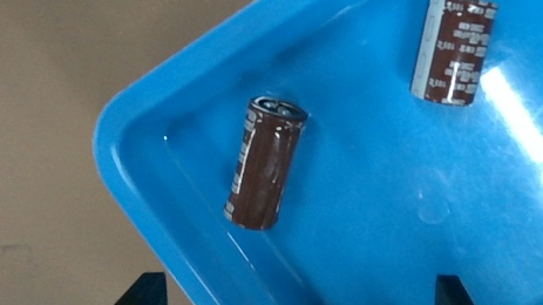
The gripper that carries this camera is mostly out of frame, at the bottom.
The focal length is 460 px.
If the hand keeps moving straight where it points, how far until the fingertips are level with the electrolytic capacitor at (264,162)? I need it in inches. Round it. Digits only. 2
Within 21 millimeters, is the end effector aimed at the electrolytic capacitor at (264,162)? nope
